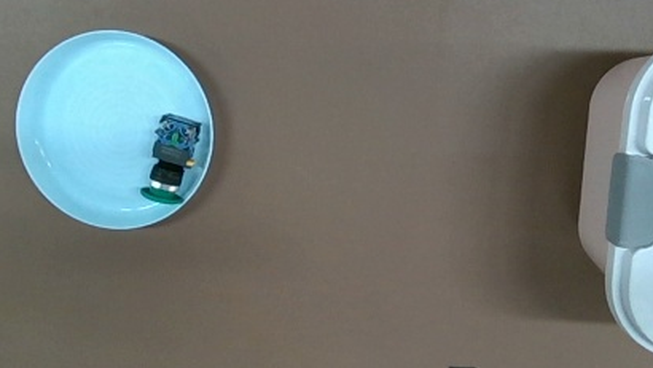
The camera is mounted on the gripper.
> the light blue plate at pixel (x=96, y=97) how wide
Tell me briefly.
The physical width of the light blue plate at pixel (x=96, y=97) comes out to 183 millimetres.
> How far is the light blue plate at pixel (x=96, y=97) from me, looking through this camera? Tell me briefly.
The distance between the lens and the light blue plate at pixel (x=96, y=97) is 577 millimetres.
